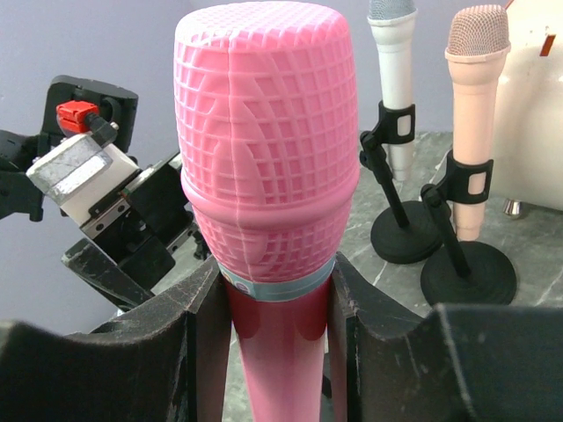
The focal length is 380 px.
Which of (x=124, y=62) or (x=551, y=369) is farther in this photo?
(x=124, y=62)

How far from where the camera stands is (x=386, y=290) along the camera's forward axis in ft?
1.725

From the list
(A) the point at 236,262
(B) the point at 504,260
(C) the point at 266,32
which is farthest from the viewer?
(B) the point at 504,260

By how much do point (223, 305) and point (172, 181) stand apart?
0.679 ft

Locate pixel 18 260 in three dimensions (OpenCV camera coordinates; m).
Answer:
(-0.469, 0.089, 0.697)

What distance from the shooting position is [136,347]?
0.056m

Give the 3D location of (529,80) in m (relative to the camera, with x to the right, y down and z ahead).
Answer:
(0.229, -0.121, 0.339)

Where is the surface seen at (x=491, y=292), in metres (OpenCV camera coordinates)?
(0.246, 0.095, 0.435)

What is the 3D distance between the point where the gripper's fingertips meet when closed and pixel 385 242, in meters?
0.442

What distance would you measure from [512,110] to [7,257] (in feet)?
2.611

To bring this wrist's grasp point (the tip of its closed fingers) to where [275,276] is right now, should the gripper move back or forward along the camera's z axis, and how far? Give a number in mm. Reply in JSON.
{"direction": "back", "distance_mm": 51}

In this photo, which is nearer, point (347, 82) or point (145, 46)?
point (347, 82)

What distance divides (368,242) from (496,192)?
0.206 meters

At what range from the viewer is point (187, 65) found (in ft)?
0.243

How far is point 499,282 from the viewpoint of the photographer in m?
0.439

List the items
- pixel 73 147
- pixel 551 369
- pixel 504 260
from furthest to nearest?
pixel 504 260 → pixel 73 147 → pixel 551 369

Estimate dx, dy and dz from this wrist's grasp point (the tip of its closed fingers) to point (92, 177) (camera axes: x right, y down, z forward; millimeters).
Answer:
(-118, -39, 91)

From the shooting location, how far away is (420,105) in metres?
0.677

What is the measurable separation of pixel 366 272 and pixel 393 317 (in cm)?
50.0

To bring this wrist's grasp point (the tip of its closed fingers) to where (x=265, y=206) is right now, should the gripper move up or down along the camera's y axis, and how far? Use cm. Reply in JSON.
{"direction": "up", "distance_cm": 1.9}

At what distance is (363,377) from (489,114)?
0.331 meters

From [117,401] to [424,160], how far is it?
0.675 meters

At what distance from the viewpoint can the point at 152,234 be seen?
30.4 cm

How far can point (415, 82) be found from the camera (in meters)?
0.644

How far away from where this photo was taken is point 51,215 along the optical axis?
28.40 inches

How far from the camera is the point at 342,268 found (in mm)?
116
